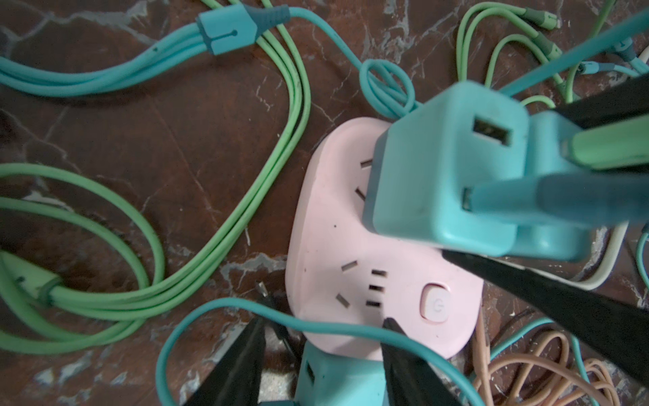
<question>Tell me if the surface at (557, 125) is nearer to the camera than 10 centimetres. Write 1 for yes and 0 for no.</question>
<answer>1</answer>
<question>Out of the twin adapter @ (439, 168) and the surface at (363, 182), which is closer in?</question>
<answer>twin adapter @ (439, 168)</answer>
<question>Estimate how far from the lens the pink socket @ (337, 245) is. (Unit: centimetres) Just the number.</question>
<answer>9.5</answer>
<question>Which sits further from the lens, the surface at (422, 237) or the surface at (449, 268)?</question>
<answer>surface at (449, 268)</answer>
<question>Find the depth of the surface at (107, 235). (Unit: centimetres) Just the number.</question>
<answer>9.5</answer>
<question>The surface at (105, 239) — depth? (Unit: centimetres) Just the number.</question>
<answer>9.5</answer>
<question>Distance of the surface at (149, 357) from the lens? (Unit: centimetres) Just the number.</question>
<answer>10.2</answer>
